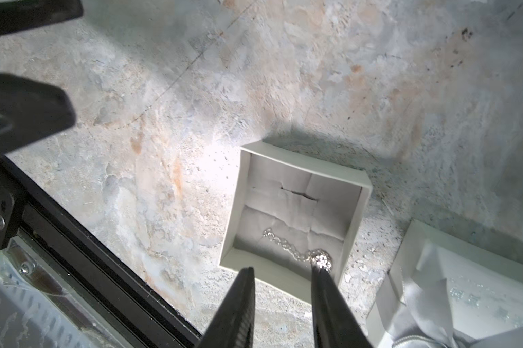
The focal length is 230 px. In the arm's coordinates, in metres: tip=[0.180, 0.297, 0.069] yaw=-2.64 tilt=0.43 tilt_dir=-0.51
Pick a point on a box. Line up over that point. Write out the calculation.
Box: pixel (305, 196)
Where the gripper would land: (301, 221)
Error right in the image: about 0.002 m
Error up in the image: about 0.017 m
Image right, in the arm's axes = (cos(yaw), sin(yaw)) = (cos(-2.64), sin(-2.64)) = (-0.877, -0.481)
Image up, in the arm's axes = (-sin(yaw), cos(yaw)) = (0.481, -0.877)
Move = error right * image right + error up * image up = 0.002 * (-0.877, -0.481) + 0.017 * (0.481, -0.877) = (0.006, -0.016) m
Target = tip + move = (0.180, 0.297) + (0.006, -0.016) = (0.186, 0.281) m
Length of the move = sqrt(0.006^2 + (-0.016)^2) = 0.017 m
Lined up before the move (within 0.02 m)? 0.017 < 0.02, so yes
